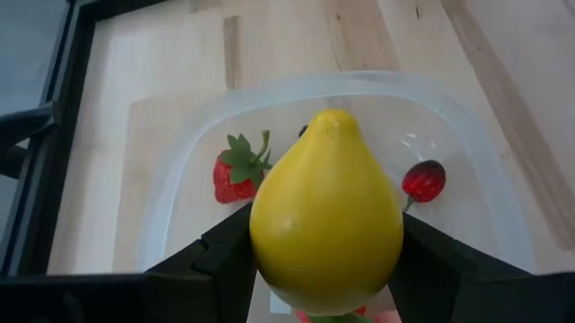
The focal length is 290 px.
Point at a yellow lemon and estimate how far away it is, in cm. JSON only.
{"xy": [325, 211], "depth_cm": 7.2}
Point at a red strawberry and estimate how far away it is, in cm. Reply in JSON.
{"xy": [234, 175], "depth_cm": 15.8}
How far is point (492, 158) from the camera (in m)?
0.17
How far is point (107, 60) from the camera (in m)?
0.27
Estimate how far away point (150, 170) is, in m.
0.21
